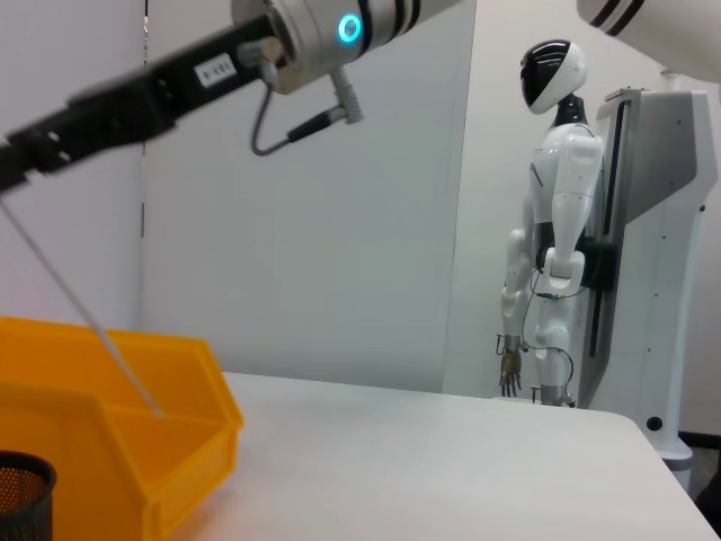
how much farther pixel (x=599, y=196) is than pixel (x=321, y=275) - 1.1 metres
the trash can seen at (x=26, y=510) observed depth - 0.3 metres
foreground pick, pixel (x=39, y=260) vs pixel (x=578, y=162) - pixel (x=39, y=260)
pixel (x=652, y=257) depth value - 1.9 metres
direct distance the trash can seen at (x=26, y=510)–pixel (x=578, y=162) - 1.7 metres
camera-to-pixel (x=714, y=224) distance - 2.6 metres
